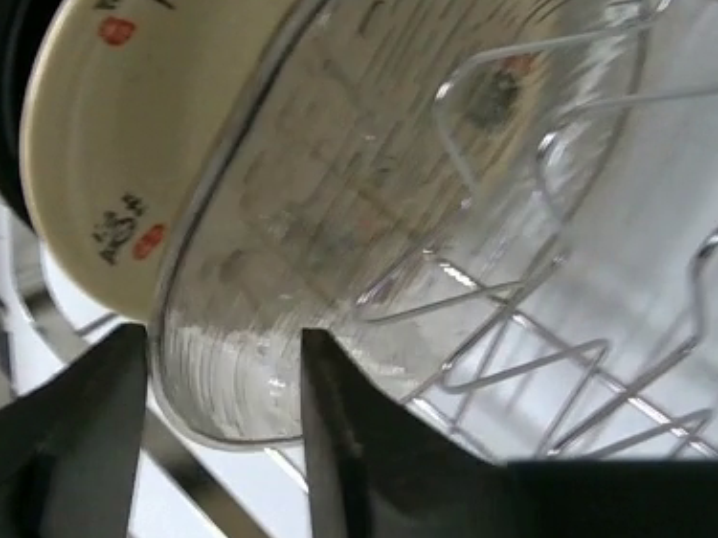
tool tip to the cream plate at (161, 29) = 7.4cm
